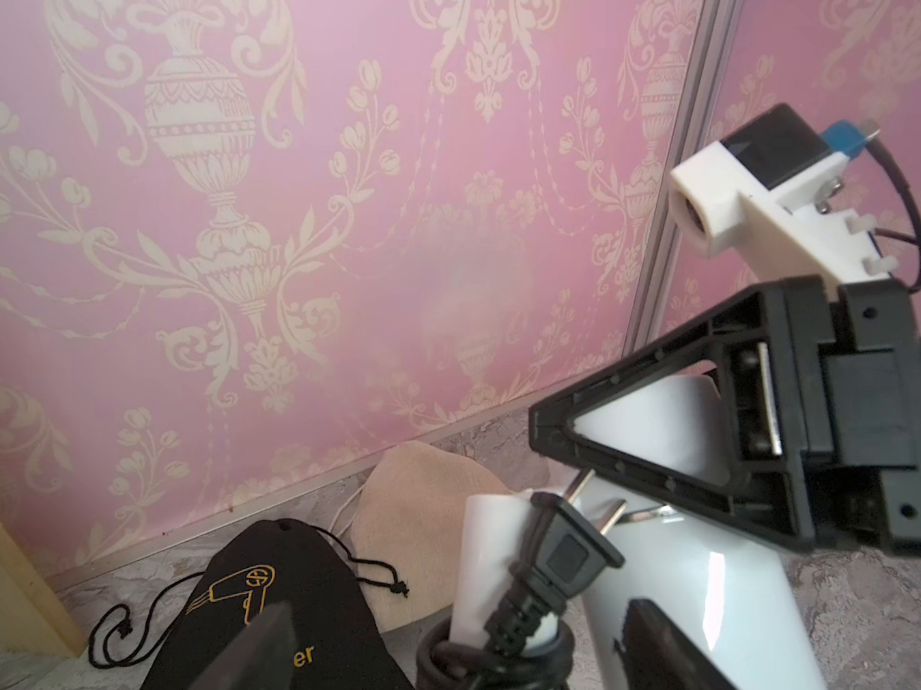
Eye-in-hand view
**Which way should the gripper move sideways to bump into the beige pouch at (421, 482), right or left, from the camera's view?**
left

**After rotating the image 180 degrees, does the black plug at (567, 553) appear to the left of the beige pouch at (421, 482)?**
yes

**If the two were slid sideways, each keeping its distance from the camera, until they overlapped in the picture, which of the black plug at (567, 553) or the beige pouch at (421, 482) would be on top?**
the black plug

